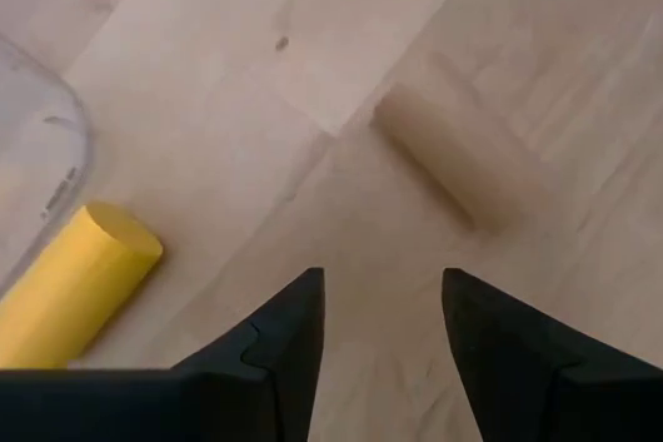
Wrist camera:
Which way should I push the pale wooden cylinder at x=453, y=154 to get it farther from the yellow cylinder at x=65, y=292: right or left, from the camera's view? Answer in JSON.
=> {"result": "right"}
Which would survive longer if the image were gradually cropped from the right: the yellow cylinder at x=65, y=292 or the pale wooden cylinder at x=453, y=154? Answer in JSON.
=> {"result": "the yellow cylinder"}
Would a line sliding down from the top of the photo reach the pale wooden cylinder at x=453, y=154 before the yellow cylinder at x=65, y=292? Answer in JSON.
=> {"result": "yes"}
If the items were numbered upward starting from the bottom of the picture, which of the yellow cylinder at x=65, y=292 or the pale wooden cylinder at x=453, y=154 gets the smaller number? Answer in JSON.
=> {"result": "the yellow cylinder"}
